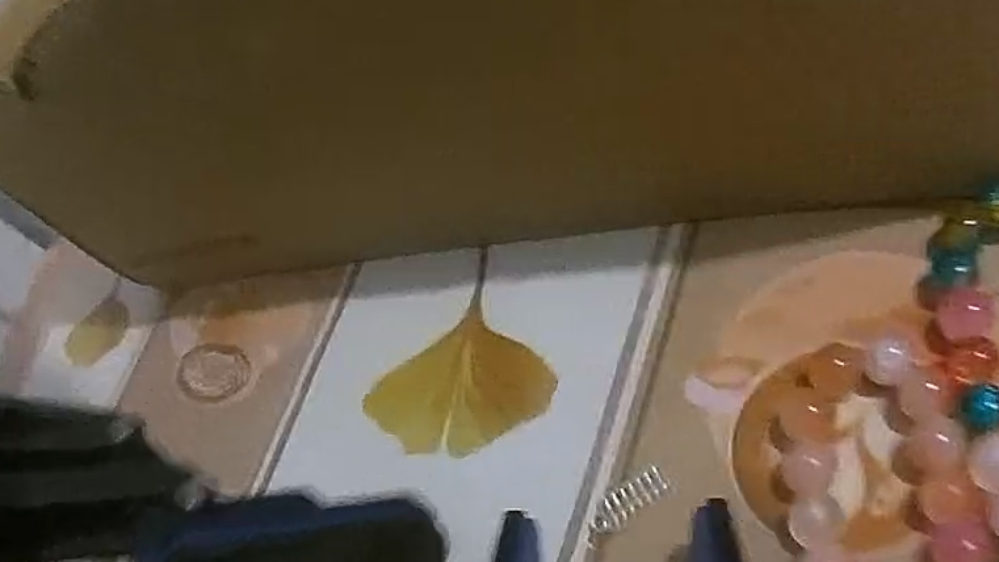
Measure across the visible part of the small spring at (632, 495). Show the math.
True size ≈ 1.9 cm
Endpoints: (585, 533), (662, 472)
Size in the image = √((662 - 585)² + (533 - 472)²) = 98 px
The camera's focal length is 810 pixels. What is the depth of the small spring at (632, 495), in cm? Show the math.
Distance = focal length · true size / size in the image = 810 · 1.9 / 98 = 15.7 cm
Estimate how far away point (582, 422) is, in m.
0.16
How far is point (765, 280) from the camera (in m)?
0.16
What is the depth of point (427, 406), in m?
0.18
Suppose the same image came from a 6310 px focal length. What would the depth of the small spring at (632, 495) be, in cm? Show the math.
Distance = focal length · true size / size in the image = 6310 · 1.9 / 98 = 122.3 cm
